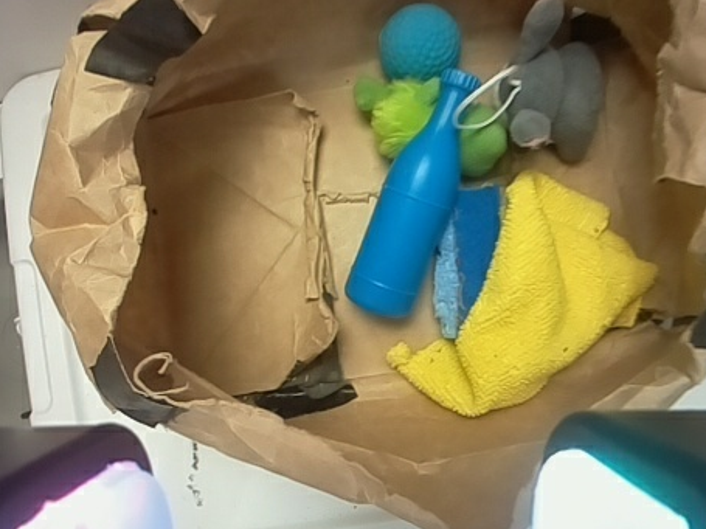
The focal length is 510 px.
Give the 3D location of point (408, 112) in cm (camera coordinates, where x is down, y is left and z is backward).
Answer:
(-7.0, -2.6, -23.8)

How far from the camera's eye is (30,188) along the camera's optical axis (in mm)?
279

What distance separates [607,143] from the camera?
0.886ft

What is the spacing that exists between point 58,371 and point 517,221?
9.80 inches

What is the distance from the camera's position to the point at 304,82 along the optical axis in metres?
0.278

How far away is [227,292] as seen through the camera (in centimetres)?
26.4

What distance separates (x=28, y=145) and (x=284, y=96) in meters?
0.155

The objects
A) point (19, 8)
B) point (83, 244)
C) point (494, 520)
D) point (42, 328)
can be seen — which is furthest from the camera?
point (42, 328)

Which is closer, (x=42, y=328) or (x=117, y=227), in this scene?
(x=117, y=227)

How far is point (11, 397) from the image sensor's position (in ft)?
1.099

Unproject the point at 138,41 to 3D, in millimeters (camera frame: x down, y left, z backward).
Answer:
(-77, 74, -172)

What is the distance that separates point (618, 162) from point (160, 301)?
0.249 metres

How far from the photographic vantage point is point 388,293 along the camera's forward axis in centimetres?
23.0

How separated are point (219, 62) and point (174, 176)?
0.064 meters

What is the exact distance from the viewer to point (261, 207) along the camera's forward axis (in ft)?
0.880

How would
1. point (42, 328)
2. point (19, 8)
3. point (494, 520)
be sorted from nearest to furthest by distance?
point (494, 520) → point (19, 8) → point (42, 328)

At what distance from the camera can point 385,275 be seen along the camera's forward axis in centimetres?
22.9

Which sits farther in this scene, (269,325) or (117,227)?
(269,325)

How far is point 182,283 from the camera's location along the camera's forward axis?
266mm

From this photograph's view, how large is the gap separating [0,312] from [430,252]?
0.301 meters

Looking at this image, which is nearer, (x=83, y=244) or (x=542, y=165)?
(x=83, y=244)

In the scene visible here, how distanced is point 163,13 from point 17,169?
0.167 m

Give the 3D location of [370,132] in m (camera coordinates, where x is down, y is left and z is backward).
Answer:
(-0.070, -0.009, -0.273)
